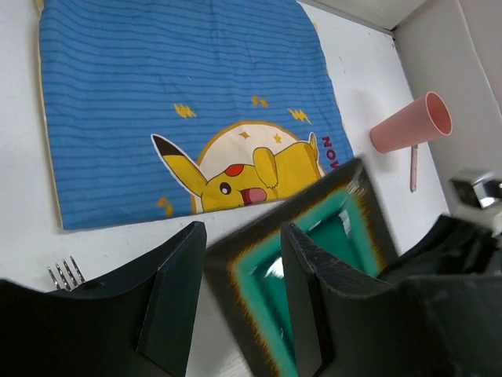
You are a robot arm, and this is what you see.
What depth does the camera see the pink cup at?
About 54.5 centimetres

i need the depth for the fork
About 28.5 centimetres

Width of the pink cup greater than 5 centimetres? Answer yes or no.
Yes

